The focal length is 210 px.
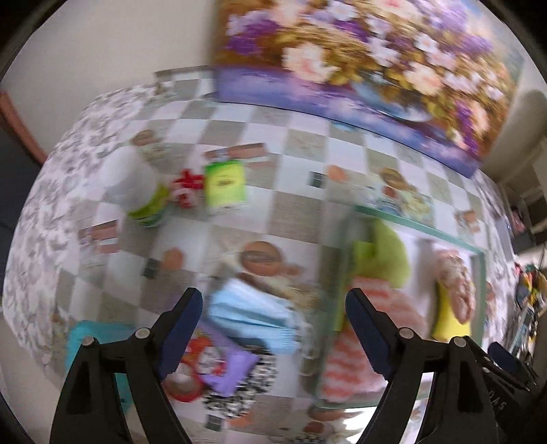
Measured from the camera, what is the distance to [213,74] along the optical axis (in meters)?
0.319

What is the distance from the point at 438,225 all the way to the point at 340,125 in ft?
0.804

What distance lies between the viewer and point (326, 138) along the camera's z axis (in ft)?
1.013

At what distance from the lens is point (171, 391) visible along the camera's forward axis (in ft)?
0.557

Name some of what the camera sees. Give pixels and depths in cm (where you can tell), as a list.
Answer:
- green box [226,184]: 24.1 cm
- red bow [187,183]: 24.3 cm
- green cloth [386,256]: 19.5 cm
- pink zigzag cloth [359,345]
- purple packet [232,369]: 15.5 cm
- green-rimmed tray [417,229]: 24.2 cm

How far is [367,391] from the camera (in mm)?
177

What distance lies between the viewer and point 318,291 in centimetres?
22.8

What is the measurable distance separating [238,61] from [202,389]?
46.6 cm

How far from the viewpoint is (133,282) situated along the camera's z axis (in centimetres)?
21.4

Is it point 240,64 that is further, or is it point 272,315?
point 240,64

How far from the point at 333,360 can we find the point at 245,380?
9.0 cm

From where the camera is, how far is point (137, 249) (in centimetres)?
22.9

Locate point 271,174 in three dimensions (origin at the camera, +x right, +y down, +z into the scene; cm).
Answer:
(-0.2, -8.1, 27.7)

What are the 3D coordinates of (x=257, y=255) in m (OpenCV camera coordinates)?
(-0.017, 0.025, 0.238)

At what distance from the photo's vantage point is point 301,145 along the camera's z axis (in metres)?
0.299

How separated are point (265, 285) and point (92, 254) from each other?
25.3cm

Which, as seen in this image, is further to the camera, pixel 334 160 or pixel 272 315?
pixel 334 160

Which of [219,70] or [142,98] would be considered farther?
[142,98]
